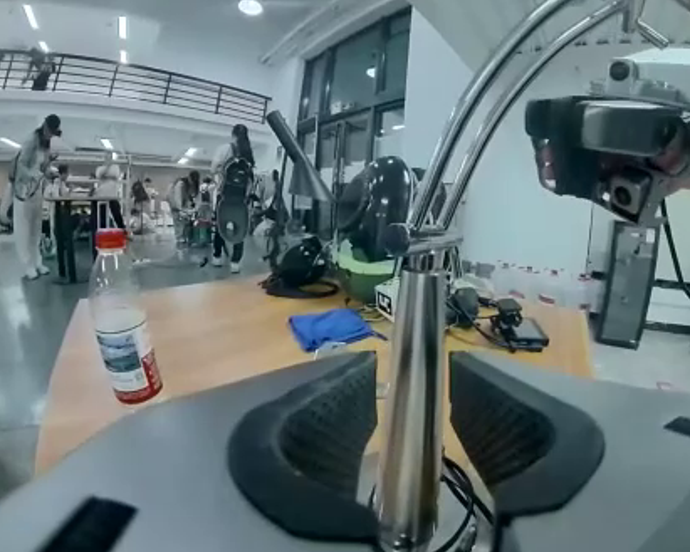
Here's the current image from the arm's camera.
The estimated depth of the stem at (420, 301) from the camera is 106 mm.
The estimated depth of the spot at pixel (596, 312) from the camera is 1747 mm.
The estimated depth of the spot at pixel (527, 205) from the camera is 2111 mm.
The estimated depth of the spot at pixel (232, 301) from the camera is 705 mm.
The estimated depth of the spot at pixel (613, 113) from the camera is 58 mm.
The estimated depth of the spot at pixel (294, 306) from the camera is 679 mm.
